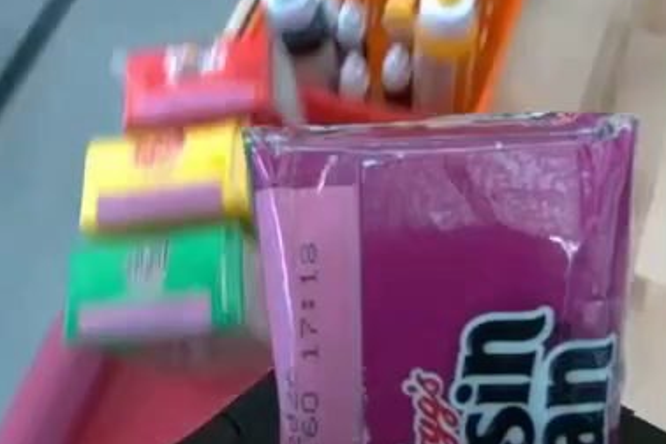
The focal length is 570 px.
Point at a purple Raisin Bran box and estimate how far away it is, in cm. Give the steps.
Pixel: (444, 226)
Edge pixels: (273, 346), (617, 346)
Size in pixels = 617 − 273 = 344 px
Real size ≈ 3.6 cm
Distance = focal length × real size ÷ size in pixels = 570 × 3.6 ÷ 344 = 6.0 cm
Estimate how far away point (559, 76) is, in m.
0.379
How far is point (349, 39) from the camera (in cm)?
34.7
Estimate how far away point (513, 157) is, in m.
0.057
